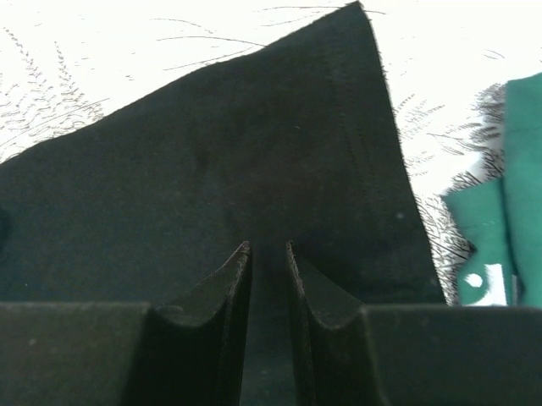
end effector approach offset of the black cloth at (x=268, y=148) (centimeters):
4
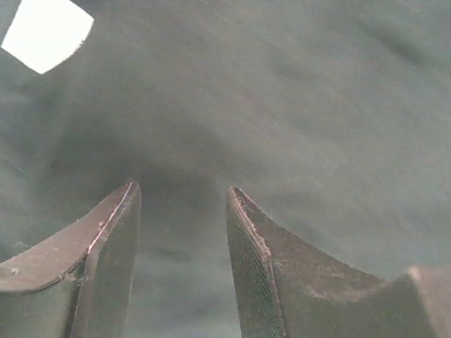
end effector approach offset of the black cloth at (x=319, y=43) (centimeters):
4
